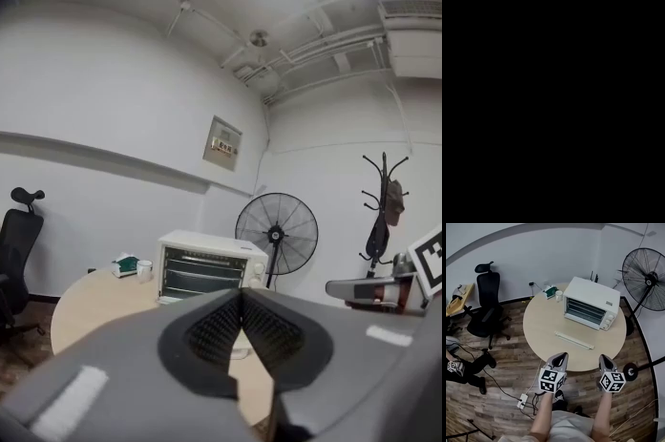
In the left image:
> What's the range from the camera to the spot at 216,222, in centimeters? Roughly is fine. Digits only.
169
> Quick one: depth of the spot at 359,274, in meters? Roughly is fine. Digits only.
0.91
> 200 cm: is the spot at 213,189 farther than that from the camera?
No
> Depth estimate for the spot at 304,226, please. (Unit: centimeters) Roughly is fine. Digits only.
113
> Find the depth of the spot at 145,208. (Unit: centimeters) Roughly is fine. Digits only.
130
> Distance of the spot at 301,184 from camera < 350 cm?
Yes
